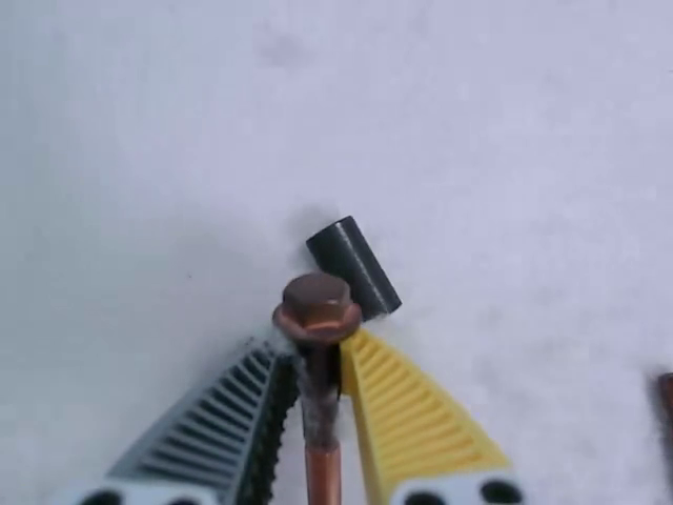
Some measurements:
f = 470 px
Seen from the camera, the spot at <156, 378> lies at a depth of 160 mm.
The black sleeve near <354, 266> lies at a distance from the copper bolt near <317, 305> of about 42 mm.
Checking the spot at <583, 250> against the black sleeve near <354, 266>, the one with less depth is the black sleeve near <354, 266>.
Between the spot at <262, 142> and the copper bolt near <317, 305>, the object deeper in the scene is the spot at <262, 142>.
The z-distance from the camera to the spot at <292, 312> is 114 mm.
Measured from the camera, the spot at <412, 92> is 181 mm away.
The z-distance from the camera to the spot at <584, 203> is 180 mm.
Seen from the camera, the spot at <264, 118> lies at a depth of 176 mm.
